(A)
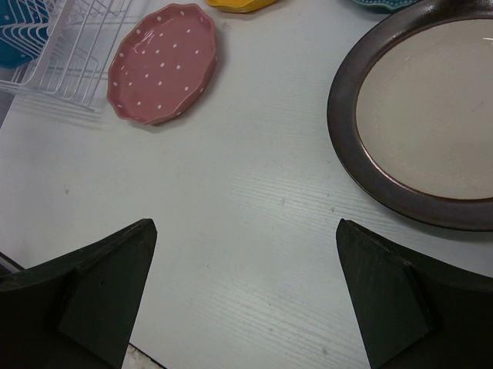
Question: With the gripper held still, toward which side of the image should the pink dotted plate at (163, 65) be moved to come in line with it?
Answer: Right

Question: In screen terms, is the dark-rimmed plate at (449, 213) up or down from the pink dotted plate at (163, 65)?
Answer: Down

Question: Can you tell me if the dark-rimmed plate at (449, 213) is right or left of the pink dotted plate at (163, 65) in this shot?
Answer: Right

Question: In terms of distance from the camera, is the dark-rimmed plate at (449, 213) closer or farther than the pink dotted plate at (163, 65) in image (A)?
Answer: Closer

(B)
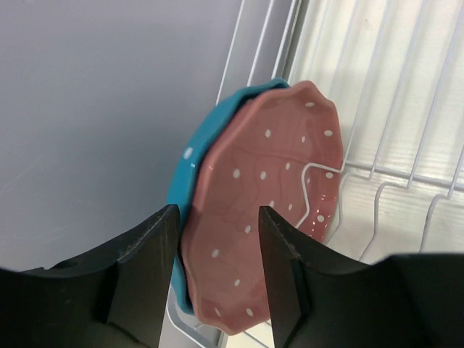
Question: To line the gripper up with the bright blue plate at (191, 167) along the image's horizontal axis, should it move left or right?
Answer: Left

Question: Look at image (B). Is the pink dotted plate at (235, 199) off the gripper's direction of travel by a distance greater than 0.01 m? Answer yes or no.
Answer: Yes

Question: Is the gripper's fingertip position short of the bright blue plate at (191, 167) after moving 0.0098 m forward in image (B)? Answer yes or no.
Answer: Yes

